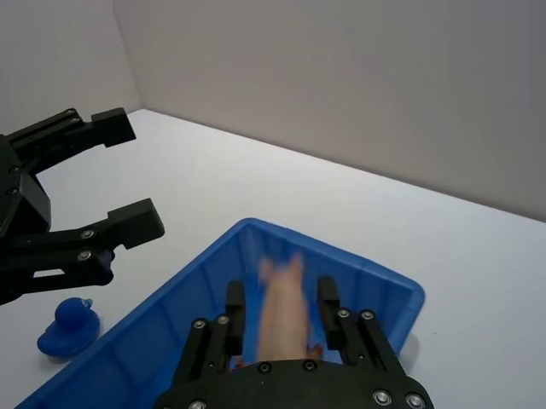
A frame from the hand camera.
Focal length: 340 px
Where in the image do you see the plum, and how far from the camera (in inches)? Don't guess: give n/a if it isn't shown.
n/a
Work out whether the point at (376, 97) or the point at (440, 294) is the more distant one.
point at (376, 97)
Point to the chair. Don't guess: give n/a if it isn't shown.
n/a
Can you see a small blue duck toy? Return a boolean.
True
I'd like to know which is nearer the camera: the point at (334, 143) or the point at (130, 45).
point at (334, 143)
